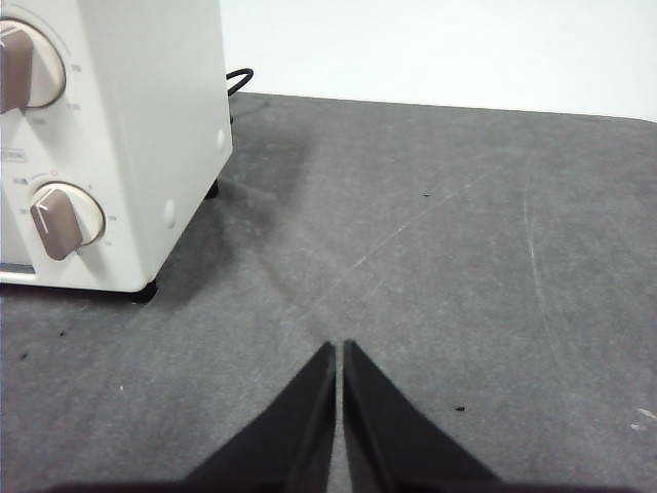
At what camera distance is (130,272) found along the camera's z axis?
0.263 meters

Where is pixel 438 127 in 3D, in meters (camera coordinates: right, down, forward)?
(0.134, -0.154, 0.608)

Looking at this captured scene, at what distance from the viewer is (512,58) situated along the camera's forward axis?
64.2 cm

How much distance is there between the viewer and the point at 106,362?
26.1 centimetres

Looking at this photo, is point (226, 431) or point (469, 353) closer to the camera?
point (226, 431)

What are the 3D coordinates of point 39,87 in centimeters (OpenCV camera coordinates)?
(-13.0, -6.9, 20.2)

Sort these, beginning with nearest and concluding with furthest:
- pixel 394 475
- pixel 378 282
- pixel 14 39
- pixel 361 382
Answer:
1. pixel 394 475
2. pixel 361 382
3. pixel 14 39
4. pixel 378 282

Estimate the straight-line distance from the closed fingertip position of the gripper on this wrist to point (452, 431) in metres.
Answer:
0.144

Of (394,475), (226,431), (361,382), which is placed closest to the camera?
(394,475)

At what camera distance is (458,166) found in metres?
0.511

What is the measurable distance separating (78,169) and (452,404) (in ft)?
0.741

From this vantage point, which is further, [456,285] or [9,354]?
[456,285]

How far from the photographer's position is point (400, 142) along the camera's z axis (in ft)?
1.835

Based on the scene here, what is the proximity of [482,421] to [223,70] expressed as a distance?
1.040 feet

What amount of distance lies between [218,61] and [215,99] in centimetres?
2.9

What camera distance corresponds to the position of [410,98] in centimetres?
68.3

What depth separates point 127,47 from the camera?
22.4 cm

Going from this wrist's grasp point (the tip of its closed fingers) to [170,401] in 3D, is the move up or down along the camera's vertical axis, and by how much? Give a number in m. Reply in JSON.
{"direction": "down", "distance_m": 0.052}

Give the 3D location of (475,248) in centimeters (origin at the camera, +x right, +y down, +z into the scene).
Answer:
(11.4, 0.2, 37.9)

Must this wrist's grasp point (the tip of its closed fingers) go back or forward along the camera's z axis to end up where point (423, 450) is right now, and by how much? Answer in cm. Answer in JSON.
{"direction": "back", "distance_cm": 5.1}

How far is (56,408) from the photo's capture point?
0.235 m

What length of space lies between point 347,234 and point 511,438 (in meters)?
0.200

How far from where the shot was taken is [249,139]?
0.542m

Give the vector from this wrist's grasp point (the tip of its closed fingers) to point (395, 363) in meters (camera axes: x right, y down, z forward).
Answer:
(0.034, 0.040, 0.150)

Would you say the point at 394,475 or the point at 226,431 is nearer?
the point at 394,475

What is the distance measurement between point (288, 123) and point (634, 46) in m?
0.476

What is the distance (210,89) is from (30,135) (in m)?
0.157
